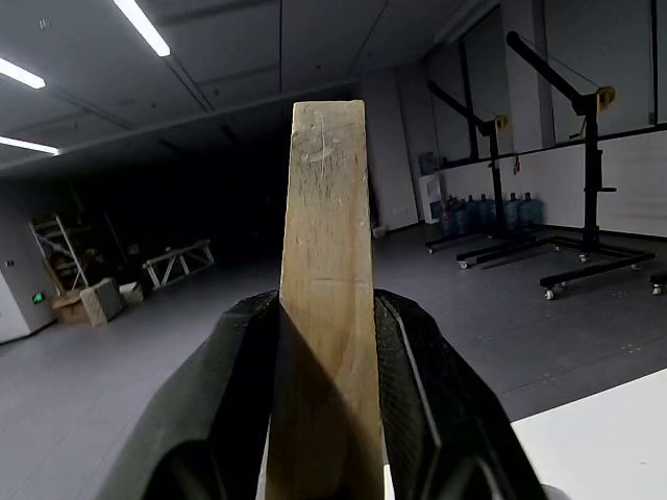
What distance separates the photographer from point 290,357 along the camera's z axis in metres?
0.085

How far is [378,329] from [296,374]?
0.025 meters

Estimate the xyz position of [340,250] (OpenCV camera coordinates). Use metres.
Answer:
(0.002, -0.007, 0.099)

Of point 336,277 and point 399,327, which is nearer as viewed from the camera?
point 399,327

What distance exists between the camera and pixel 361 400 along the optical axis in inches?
3.20

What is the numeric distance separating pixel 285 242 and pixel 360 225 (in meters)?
0.025

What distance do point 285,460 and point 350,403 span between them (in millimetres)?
21

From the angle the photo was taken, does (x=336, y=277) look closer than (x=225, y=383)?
No

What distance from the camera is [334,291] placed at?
9.3 cm

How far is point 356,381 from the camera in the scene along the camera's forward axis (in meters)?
0.083

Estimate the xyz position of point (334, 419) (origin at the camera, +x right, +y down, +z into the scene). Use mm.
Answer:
(0, 37, 80)

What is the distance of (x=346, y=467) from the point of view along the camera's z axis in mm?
77

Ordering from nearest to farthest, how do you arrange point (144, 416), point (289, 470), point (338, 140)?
point (144, 416)
point (289, 470)
point (338, 140)

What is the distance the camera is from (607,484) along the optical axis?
38.9 cm

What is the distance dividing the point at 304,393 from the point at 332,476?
2.0 cm

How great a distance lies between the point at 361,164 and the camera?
112 mm

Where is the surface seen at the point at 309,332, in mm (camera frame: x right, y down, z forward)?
(-7, 17, 87)

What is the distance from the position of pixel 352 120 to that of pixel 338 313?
0.075 metres

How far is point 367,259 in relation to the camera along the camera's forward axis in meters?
0.098

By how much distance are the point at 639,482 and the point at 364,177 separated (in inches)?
21.25

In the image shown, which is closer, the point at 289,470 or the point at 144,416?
the point at 144,416

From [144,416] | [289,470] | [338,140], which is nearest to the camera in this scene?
[144,416]

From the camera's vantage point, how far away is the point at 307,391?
0.082 m
